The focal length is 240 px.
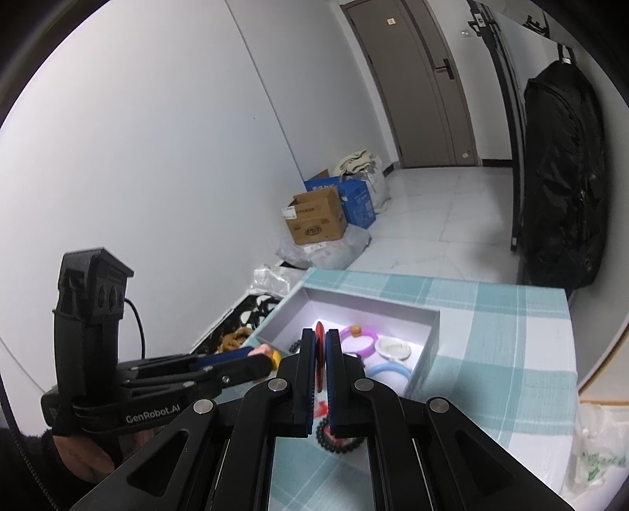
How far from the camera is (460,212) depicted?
1256mm

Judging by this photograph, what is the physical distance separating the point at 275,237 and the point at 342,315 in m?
1.014

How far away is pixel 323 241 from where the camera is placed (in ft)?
3.971

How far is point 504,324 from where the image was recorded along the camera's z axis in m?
0.224

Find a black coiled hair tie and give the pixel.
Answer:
(338, 448)

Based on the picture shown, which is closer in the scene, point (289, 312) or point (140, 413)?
point (140, 413)

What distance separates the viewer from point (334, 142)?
1.556 m

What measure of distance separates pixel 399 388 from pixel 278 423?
0.192 meters

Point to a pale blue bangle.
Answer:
(389,372)

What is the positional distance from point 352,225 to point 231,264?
2.187 ft

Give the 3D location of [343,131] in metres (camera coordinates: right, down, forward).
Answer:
(0.169, -1.082, 1.620)

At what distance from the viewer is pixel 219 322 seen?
1.044 metres

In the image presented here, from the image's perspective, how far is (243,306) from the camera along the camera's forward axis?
111.3 cm

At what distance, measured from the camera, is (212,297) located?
1.022m

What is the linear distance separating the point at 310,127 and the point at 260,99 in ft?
1.366

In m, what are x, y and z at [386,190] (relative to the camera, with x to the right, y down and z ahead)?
(0.464, -0.586, 1.601)

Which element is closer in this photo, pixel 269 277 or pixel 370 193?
pixel 269 277

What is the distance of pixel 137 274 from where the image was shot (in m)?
0.742

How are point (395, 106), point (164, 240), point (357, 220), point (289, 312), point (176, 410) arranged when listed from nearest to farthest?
point (176, 410)
point (289, 312)
point (164, 240)
point (357, 220)
point (395, 106)
